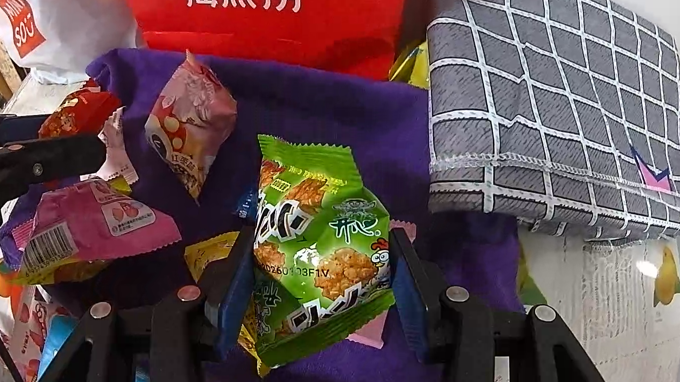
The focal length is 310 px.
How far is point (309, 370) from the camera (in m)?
0.138
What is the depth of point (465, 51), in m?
0.181
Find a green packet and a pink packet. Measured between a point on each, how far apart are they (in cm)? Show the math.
Green packet: at (321, 247), depth ~ 9.5 cm
Pink packet: at (193, 114), depth ~ 17.5 cm
Gap across the image ~ 9.5 cm
Depth gap = 17.5 - 9.5 = 8.0 cm
Straight-line distance = sqrt(gap across the image**2 + depth gap**2) = sqrt(9.5**2 + 8.0**2) = 12.4 cm
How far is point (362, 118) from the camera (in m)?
0.217
